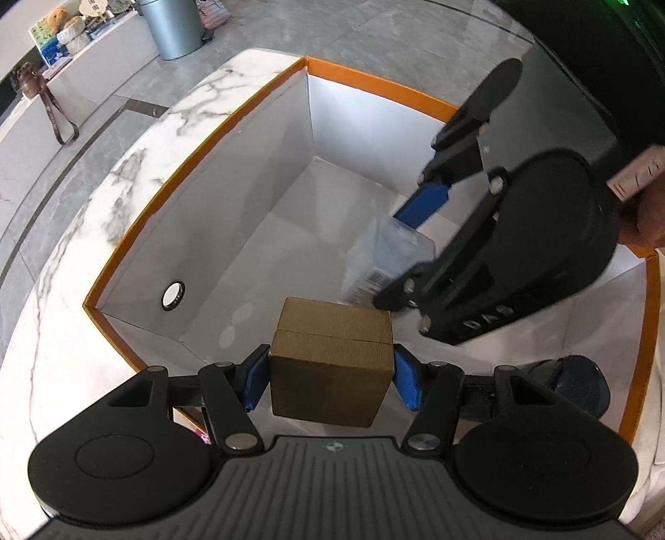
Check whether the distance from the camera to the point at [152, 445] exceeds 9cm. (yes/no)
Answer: No
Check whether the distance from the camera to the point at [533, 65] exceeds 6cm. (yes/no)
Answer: Yes
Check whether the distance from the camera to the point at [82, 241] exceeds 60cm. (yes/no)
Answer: No
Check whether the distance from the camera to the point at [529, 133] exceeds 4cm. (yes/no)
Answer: Yes
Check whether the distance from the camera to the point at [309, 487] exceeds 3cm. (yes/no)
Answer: Yes
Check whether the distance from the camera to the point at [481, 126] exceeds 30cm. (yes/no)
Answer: No
